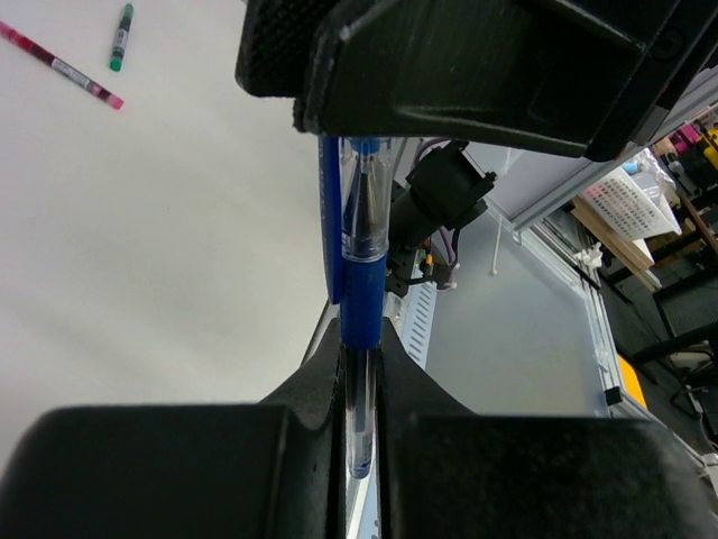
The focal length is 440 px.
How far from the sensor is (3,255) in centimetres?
27.9

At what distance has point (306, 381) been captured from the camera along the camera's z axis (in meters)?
0.091

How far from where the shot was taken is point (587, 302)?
898 mm

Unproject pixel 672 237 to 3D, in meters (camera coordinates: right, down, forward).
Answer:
(2.769, -0.305, 3.922)

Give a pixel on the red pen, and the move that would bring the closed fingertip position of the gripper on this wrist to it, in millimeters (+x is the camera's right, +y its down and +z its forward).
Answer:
(70, 72), offset (-256, -192, 230)

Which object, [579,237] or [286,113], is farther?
[579,237]

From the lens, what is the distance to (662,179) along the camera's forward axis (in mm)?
953

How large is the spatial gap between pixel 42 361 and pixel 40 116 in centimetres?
20.7

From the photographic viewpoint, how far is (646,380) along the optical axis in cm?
321.2

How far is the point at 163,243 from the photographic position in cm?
35.7

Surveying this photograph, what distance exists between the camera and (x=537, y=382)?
61.2 cm

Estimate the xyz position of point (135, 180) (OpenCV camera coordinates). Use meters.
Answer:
(-0.196, -0.078, 0.372)

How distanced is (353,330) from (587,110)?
2.79 inches

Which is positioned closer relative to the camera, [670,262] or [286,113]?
[286,113]

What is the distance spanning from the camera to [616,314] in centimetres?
352.9

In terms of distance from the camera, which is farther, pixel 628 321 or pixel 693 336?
pixel 628 321

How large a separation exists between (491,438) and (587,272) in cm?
108.2

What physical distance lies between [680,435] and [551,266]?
309.6 centimetres
